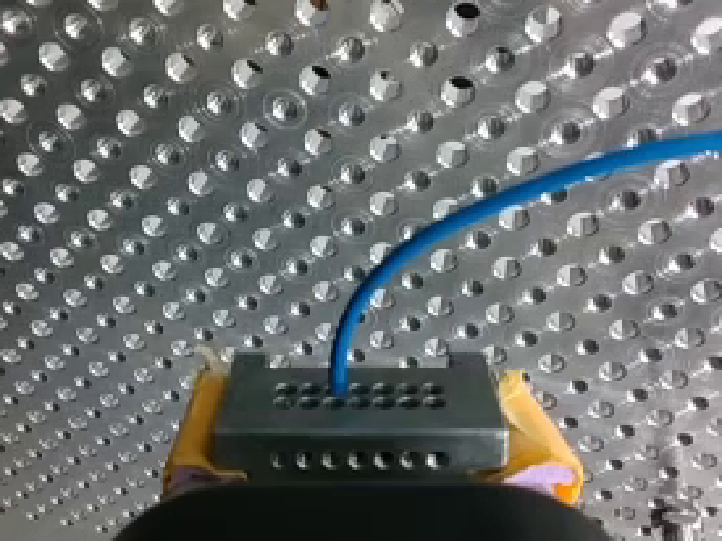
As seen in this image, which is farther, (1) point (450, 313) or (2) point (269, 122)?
(1) point (450, 313)

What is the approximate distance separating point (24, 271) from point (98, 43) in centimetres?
10.9

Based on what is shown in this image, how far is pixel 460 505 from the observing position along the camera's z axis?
0.08 metres

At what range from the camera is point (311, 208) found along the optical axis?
0.830ft

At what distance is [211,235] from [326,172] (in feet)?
0.17

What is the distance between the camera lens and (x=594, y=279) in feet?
0.82

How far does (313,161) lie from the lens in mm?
241

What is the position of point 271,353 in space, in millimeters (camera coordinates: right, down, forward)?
(-34, 32, 301)

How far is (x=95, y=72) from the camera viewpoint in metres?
0.24

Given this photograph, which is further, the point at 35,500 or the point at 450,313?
the point at 35,500

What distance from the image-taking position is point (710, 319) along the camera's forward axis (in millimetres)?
250

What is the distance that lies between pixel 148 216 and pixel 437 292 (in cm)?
10.2

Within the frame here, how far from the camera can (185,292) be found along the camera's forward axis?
0.29 m

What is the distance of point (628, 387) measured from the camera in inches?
10.85

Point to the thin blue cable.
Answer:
(573,177)

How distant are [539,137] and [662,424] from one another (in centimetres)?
12.6

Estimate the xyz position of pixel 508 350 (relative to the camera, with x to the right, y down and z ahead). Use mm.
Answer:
(51, 28, 276)

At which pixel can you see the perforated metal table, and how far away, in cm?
[48, 148], 25.9 cm

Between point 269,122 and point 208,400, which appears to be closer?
point 208,400
